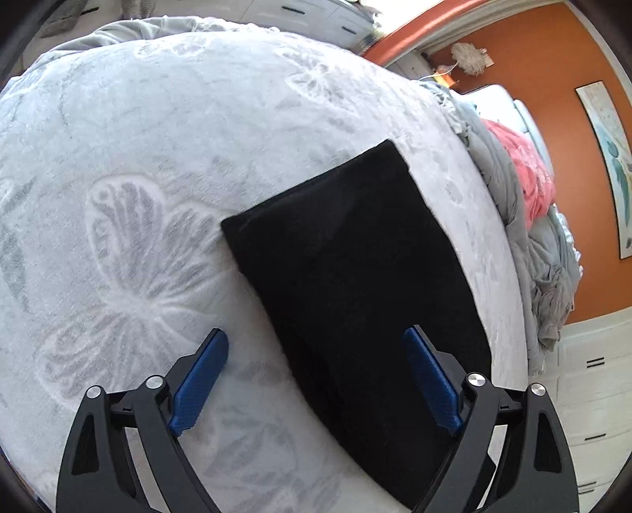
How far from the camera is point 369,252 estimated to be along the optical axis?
163mm

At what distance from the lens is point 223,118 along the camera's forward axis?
0.417ft

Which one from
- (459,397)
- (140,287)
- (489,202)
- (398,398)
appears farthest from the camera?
(489,202)

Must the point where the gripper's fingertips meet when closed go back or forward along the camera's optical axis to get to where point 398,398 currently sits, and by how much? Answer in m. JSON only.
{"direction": "forward", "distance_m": 0.020}

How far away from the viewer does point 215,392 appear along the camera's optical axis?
9.6 centimetres

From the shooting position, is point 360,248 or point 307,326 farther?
point 360,248

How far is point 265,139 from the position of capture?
0.144m

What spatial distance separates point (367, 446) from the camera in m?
0.134

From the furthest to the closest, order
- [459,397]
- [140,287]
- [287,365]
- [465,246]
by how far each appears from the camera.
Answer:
[465,246] > [287,365] > [140,287] > [459,397]

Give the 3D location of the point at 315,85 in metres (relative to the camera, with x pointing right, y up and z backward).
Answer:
(-0.002, 0.177, -0.194)

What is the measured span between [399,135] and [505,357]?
2.014 feet

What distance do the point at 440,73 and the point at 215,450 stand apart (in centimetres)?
188.8

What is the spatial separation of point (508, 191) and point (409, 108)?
2.290 ft

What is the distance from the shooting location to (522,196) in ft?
2.361

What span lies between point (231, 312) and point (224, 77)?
0.166 m

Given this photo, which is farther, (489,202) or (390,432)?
(489,202)

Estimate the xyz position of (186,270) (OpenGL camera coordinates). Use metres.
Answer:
(-0.061, -0.003, -0.101)

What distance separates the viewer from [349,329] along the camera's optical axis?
0.139 metres

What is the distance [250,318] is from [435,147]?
0.440 metres

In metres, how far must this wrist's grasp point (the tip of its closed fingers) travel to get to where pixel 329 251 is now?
0.045

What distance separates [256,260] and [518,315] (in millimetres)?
1072

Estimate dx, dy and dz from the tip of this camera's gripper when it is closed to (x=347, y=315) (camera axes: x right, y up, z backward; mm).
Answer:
(17, 5, -10)

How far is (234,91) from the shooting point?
0.445 ft

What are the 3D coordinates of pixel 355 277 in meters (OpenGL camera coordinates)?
(0.023, -0.008, -0.151)

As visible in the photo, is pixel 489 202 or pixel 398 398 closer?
pixel 398 398

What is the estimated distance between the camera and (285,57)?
0.180 metres

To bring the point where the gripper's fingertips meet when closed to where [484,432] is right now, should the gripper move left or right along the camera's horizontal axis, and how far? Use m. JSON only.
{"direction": "right", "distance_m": 0.046}
